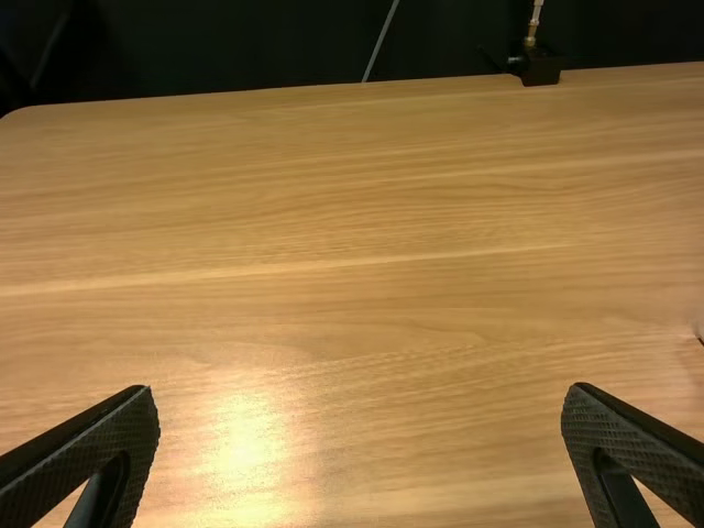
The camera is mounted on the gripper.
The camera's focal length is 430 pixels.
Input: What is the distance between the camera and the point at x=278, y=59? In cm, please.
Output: Looks like 58.3 cm.
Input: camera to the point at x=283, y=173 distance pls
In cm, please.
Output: Roughly 41.0 cm.
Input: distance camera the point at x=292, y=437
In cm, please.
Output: 21.8 cm, roughly.
